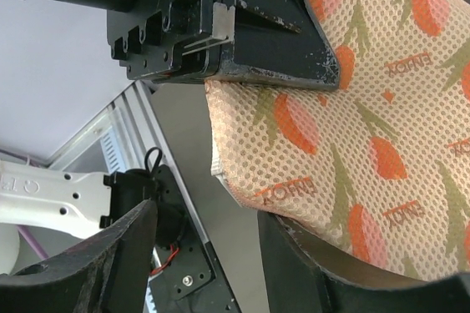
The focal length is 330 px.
### Sideways adjustment for the bag near 366,152? No need to be exact.
right: 71 millimeters

### Forward gap along the approach axis between gripper tips and the bag near 366,152? No need to be exact.
16 millimeters

